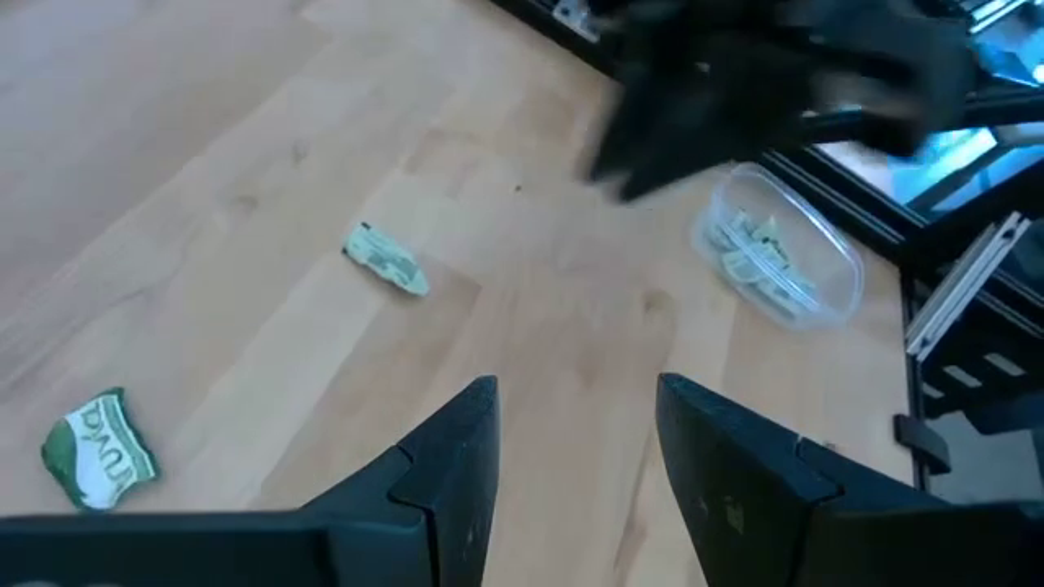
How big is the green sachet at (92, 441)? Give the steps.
Actual size ≈ 4.2 cm
Opposite edges: (74, 412), (125, 492)
Apparent size = √((125 − 74)² + (492 − 412)²) = 95 px
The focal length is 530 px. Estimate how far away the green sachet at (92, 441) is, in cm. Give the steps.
Depth = focal length × actual size / apparent size = 530 × 4.2 / 95 = 23.4 cm
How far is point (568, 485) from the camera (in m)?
0.305
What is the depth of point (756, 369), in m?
0.403
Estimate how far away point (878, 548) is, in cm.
4.8
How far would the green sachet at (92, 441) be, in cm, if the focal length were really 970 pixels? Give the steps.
Depth = focal length × actual size / apparent size = 970 × 4.2 / 95 = 42.9 cm
